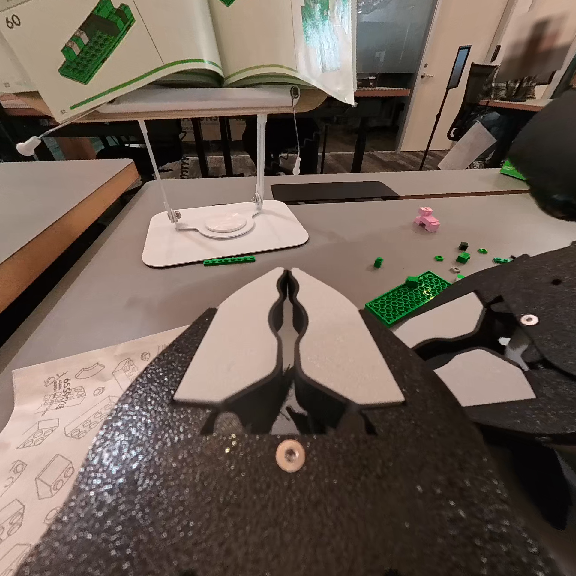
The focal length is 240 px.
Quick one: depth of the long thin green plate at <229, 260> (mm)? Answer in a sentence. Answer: Looking through the camera, the long thin green plate at <229, 260> is about 306 millimetres away.
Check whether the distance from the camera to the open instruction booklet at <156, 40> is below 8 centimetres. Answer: no
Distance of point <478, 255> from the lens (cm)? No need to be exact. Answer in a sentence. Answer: From the viewpoint of this photo, point <478, 255> is 33 centimetres away.
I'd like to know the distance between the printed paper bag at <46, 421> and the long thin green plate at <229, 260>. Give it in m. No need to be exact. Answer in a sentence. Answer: The real-world distance between the printed paper bag at <46, 421> and the long thin green plate at <229, 260> is approximately 0.21 metres.
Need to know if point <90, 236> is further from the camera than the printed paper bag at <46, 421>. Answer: yes
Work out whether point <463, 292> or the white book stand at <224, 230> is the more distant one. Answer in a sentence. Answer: Of the two, point <463, 292> and the white book stand at <224, 230>, the farther is the white book stand at <224, 230>.
